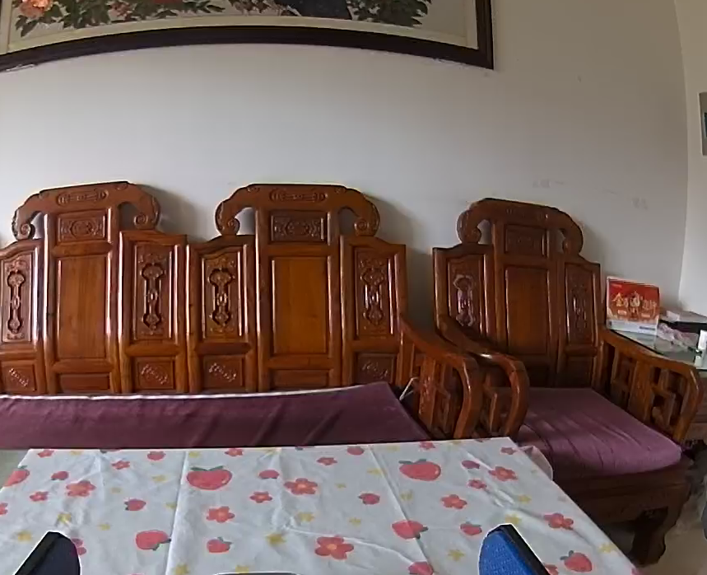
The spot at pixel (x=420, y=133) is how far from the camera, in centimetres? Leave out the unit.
171.3
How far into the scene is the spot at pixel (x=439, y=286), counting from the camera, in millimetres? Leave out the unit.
1714
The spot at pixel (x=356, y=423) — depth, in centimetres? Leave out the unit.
131.7
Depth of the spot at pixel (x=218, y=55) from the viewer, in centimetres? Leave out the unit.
154.9
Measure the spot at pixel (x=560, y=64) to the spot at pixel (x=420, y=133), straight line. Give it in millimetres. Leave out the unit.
705
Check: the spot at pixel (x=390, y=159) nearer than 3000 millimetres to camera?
yes
